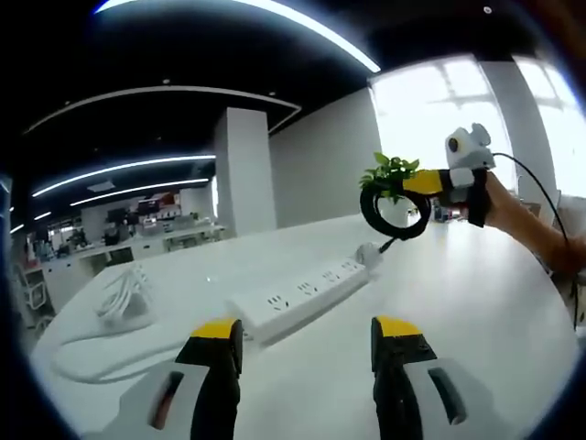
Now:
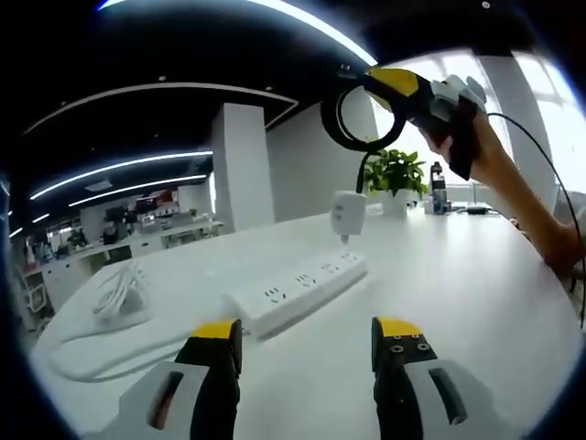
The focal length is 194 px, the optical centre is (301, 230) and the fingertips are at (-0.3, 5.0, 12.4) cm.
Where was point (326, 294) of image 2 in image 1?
[327, 302]
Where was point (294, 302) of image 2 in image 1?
[296, 310]
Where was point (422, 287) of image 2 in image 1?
[423, 292]
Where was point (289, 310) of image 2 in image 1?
[292, 317]
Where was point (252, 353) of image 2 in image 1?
[255, 357]
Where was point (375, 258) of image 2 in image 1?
[376, 267]
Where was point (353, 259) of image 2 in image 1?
[354, 268]
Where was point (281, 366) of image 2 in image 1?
[283, 370]
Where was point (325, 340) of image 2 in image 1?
[326, 346]
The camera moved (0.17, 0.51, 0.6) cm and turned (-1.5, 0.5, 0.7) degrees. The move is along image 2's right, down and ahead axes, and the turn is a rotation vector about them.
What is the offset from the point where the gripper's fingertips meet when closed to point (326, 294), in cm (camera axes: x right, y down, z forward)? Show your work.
In image 1: (327, 302)
Lens distortion: small
Without the rotation = (327, 302) rotated by (1.5, -0.5, -0.7) degrees = (326, 296)
Shift in y = 296 - 294 = 2 px, too small to triangulate
Estimated depth: about 22.9 cm
Right of the camera: about 3.0 cm
Down from the camera: about 8.0 cm
From the fingertips = (right, down, depth) - fingertips = (3.0, 8.0, 22.9) - (-0.3, 5.0, 12.4) = (3.3, 3.0, 10.5) cm
If I closed now, would that point be between the fingertips? no
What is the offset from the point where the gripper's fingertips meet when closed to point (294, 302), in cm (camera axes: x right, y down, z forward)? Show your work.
In image 1: (296, 310)
Lens distortion: small
Without the rotation = (296, 310) rotated by (1.5, -0.5, -0.7) degrees = (295, 304)
Shift in y = 304 - 302 = 2 px, too small to triangulate
Estimated depth: about 19.8 cm
Right of the camera: about -0.8 cm
Down from the camera: about 7.8 cm
From the fingertips = (right, down, depth) - fingertips = (-0.8, 7.8, 19.8) - (-0.3, 5.0, 12.4) = (-0.5, 2.8, 7.4) cm
If I closed now, would that point be between the fingertips? no
